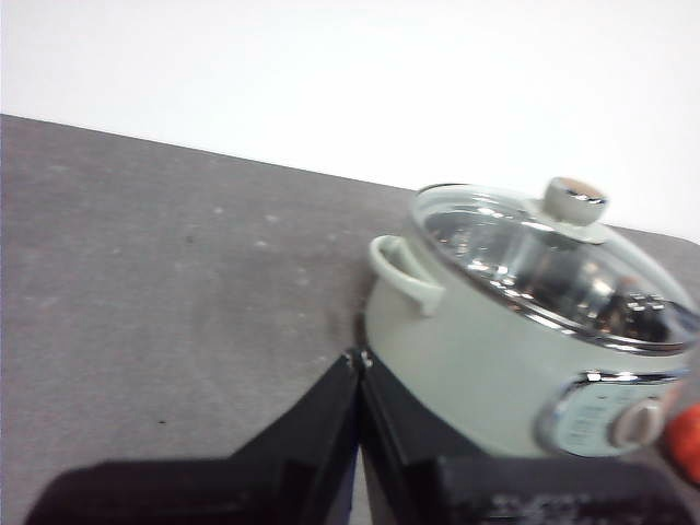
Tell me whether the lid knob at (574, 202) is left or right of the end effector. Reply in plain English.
It's right for the lid knob at (574, 202).
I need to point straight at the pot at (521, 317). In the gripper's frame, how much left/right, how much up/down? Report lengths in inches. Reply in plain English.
Shift 4.0 inches right and 2.7 inches down.
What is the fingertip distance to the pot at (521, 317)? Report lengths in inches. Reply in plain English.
Around 8.1 inches to the pot at (521, 317).
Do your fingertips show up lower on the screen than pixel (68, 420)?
No.
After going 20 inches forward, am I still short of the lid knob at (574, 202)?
No.
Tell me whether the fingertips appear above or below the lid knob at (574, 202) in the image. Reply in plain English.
The fingertips appear below the lid knob at (574, 202) in the image.
